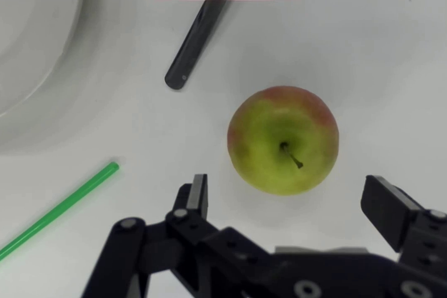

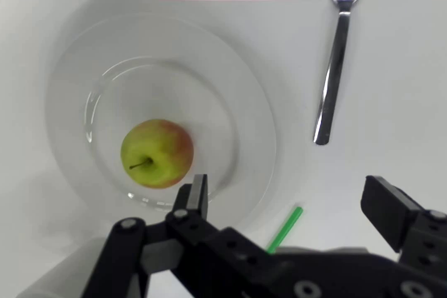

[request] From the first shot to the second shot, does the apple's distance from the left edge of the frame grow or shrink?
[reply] Shrink
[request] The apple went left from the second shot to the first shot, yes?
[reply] No
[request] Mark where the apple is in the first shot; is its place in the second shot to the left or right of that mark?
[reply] Left
